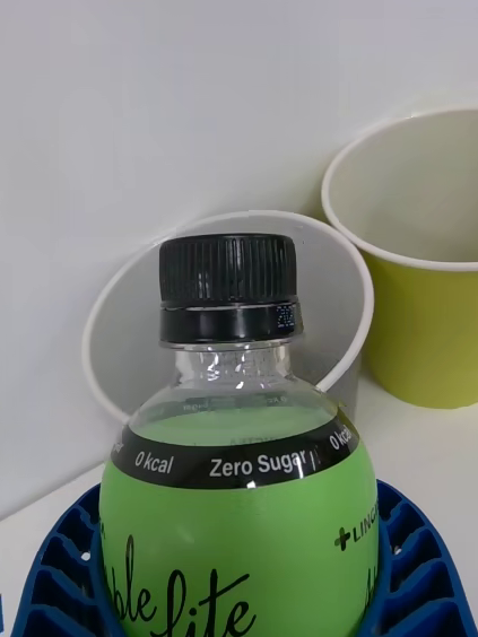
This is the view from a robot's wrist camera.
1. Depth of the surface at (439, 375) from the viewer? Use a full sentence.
The surface at (439, 375) appears at a camera distance of 40 cm.
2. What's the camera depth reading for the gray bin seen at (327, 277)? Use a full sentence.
Along the camera's viewing axis, the gray bin seen at (327, 277) is 36 cm out.
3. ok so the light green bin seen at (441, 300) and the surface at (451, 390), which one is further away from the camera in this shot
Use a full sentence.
Of the light green bin seen at (441, 300) and the surface at (451, 390), the one farther from the camera is the surface at (451, 390).
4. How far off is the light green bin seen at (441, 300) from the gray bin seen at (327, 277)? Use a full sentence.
The vector from the gray bin seen at (327, 277) to the light green bin seen at (441, 300) has a length of 9 cm.
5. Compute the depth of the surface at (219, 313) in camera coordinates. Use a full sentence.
The estimated depth of the surface at (219, 313) from the camera is 9 cm.
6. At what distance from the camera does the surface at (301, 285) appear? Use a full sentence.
From the viewpoint of this photo, the surface at (301, 285) is 40 cm away.
